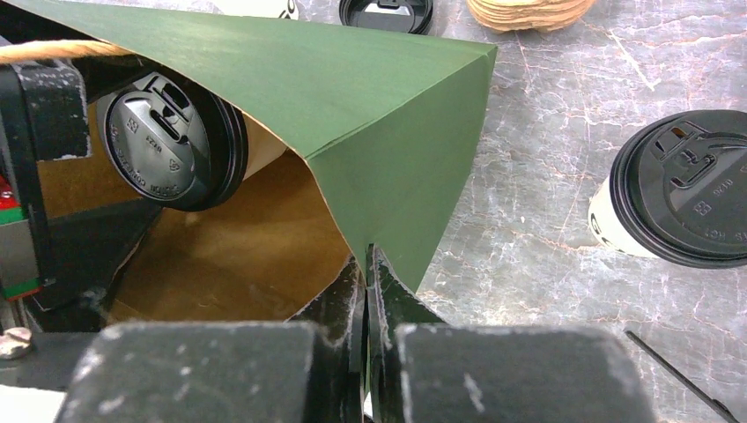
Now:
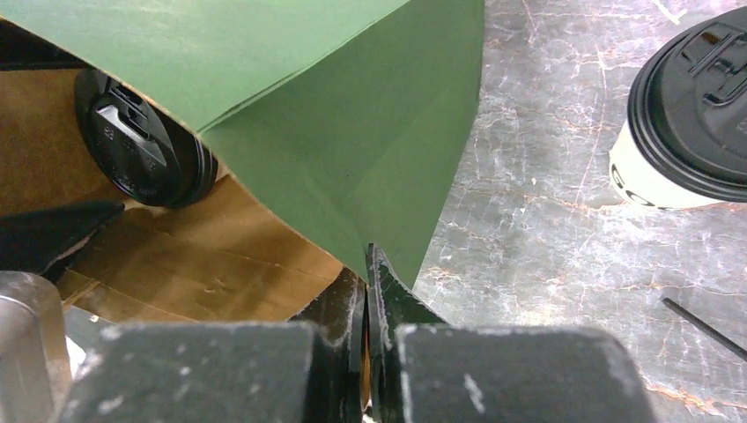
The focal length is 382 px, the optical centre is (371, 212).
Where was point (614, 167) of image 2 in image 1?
[593, 216]
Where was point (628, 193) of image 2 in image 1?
[603, 239]
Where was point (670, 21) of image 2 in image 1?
[647, 87]
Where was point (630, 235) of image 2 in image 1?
[602, 274]
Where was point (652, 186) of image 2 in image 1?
[623, 240]
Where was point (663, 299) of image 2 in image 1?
[626, 331]
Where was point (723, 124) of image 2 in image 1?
[683, 204]
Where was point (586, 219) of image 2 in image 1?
[565, 257]
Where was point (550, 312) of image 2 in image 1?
hidden
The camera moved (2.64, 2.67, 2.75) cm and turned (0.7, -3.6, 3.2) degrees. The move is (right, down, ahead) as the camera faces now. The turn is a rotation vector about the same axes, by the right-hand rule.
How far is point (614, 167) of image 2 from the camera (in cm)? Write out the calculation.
Match in image 1: (593, 216)
Lens distortion: small
Without the rotation = (593, 216) rotated by (-0.7, 3.6, -3.2) degrees = (626, 207)
Shift in y = 207 − 167 = 40 px
Pixels from centre = 207 − 212 = -5 px
Depth = (focal length × move down − pixels from centre × move ahead) ÷ shift = (382 × 2.67 − (-5) × 2.75) ÷ 40 = (1019.94 − (-13.75)) ÷ 40 = 1033.69 ÷ 40 = 25.8 cm
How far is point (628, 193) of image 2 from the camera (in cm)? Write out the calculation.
Match in image 1: (603, 239)
Lens distortion: small
Without the rotation = (603, 239) rotated by (-0.7, 3.6, -3.2) degrees = (639, 231)
Shift in y = 231 − 193 = 38 px
Pixels from centre = 231 − 212 = 19 px
Depth = (focal length × move down − pixels from centre × move ahead) ÷ shift = (382 × 2.67 − 19 × 2.75) ÷ 38 = (1019.94 − 52.25) ÷ 38 = 967.69 ÷ 38 = 25.5 cm
